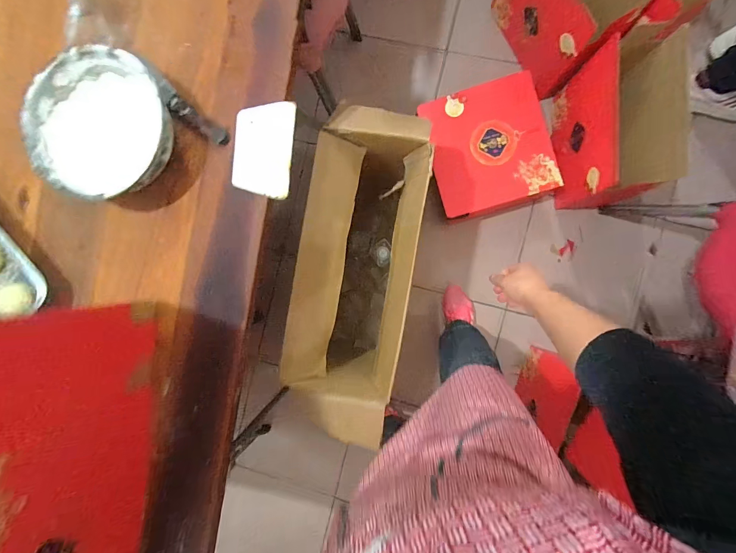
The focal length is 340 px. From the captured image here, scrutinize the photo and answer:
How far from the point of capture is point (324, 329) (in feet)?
2.525

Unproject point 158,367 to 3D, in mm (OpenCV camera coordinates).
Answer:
(-361, 158, 581)

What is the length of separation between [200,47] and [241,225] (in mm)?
309

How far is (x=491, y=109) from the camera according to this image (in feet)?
3.261

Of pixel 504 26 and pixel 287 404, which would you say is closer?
pixel 504 26

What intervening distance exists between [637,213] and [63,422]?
1446 millimetres

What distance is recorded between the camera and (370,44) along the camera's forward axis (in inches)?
49.61

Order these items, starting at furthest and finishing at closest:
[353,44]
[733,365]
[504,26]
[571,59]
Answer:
[353,44]
[504,26]
[571,59]
[733,365]

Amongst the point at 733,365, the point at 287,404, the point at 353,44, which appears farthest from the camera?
the point at 287,404

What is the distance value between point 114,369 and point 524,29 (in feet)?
4.376

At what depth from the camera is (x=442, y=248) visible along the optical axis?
3.755 feet

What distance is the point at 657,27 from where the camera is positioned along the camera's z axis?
0.822 meters

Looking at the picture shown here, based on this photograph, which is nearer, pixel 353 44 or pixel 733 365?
pixel 733 365

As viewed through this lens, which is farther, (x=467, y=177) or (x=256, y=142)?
(x=467, y=177)

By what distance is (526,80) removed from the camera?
1.004 metres

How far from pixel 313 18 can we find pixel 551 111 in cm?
79.6

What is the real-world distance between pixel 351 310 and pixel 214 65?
765 mm

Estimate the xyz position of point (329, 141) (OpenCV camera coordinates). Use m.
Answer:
(-0.078, -0.275, 0.688)

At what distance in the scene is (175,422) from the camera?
0.590 meters

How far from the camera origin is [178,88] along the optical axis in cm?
56.3

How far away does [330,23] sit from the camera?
2.604 ft

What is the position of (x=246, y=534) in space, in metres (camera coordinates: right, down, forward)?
(-0.464, 0.986, 1.289)

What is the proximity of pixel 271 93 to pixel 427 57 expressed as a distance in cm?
89.4
